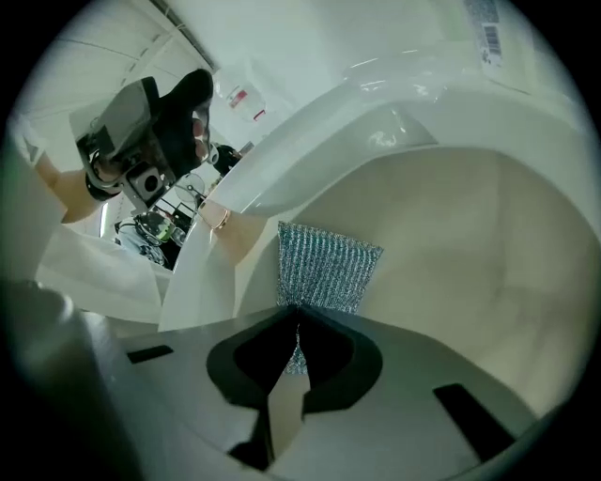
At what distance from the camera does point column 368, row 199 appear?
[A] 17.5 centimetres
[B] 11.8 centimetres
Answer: B
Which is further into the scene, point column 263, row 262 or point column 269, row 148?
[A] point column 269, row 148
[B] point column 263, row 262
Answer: A
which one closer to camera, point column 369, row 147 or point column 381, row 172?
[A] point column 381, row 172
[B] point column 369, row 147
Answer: A
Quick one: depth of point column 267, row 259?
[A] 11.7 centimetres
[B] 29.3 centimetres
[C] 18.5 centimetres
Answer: A
